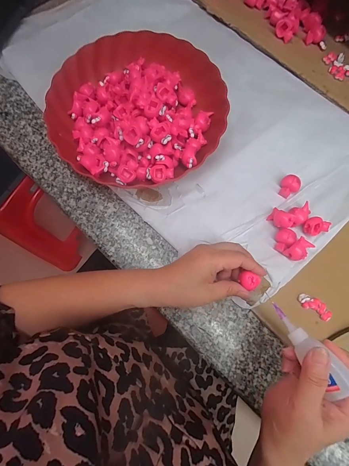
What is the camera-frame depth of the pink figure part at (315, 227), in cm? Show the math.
Edge pixels: (302, 226), (330, 226)
Actual span across the line of sight ≈ 3.8 cm
Span in the image = 330 - 302 = 28 px
Focal length ≈ 260 px
Distance from the camera = focal length * actual span / span in the image = 260 * 3.8 / 28 = 35.3 cm
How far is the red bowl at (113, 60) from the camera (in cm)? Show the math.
Edge pixels: (43, 111), (229, 111)
Actual span across the line of sight ≈ 26.4 cm
Span in the image = 229 - 43 = 186 px
Distance from the camera = focal length * actual span / span in the image = 260 * 26.4 / 186 = 36.9 cm
